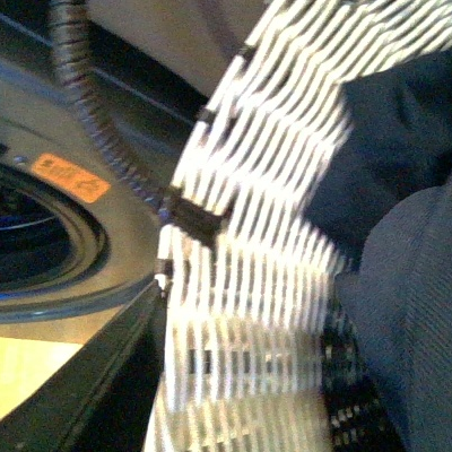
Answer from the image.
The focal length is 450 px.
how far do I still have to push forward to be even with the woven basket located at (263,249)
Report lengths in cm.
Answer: Approximately 10.8 cm
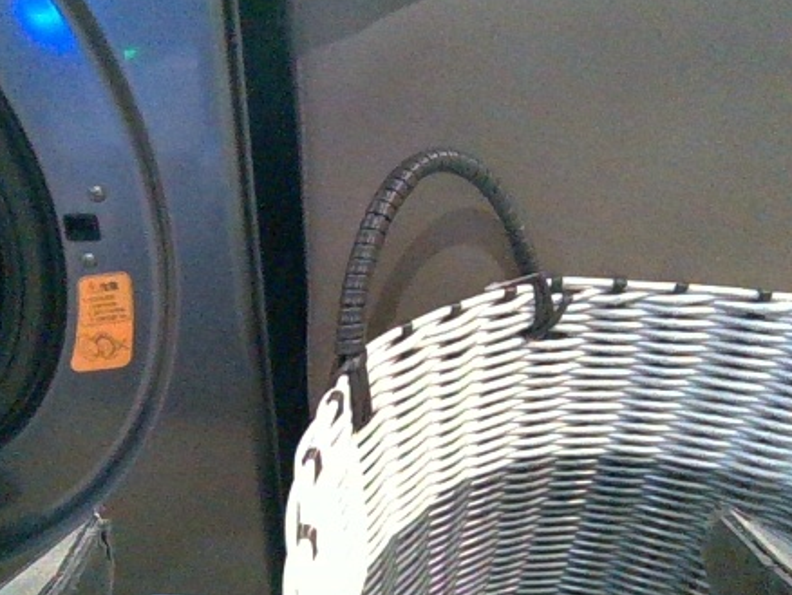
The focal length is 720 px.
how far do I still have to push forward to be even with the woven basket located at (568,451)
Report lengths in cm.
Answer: Approximately 22.1 cm
